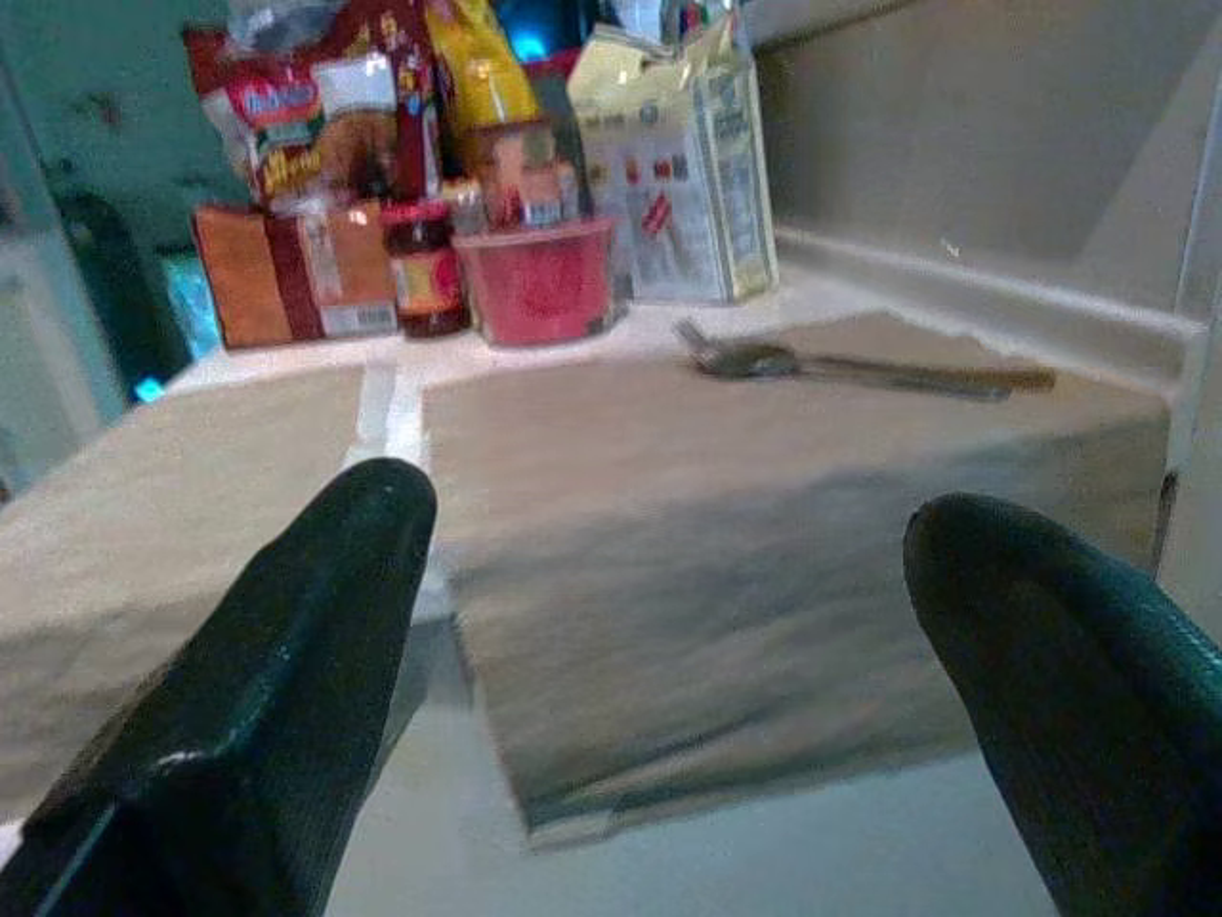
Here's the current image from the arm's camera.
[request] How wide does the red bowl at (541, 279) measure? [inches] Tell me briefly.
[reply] The red bowl at (541, 279) measures 4.2 inches across.
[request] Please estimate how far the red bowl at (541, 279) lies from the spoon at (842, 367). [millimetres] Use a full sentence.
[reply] The spoon at (842, 367) lies at a distance from the red bowl at (541, 279) of about 229 millimetres.
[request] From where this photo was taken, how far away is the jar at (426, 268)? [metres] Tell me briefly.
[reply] The depth of the jar at (426, 268) is 0.632 metres.
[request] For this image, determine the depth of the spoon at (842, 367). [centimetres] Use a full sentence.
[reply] The distance between the lens and the spoon at (842, 367) is 44.4 centimetres.
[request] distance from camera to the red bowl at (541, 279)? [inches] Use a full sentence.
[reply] From the lens, the red bowl at (541, 279) is about 22.0 inches away.
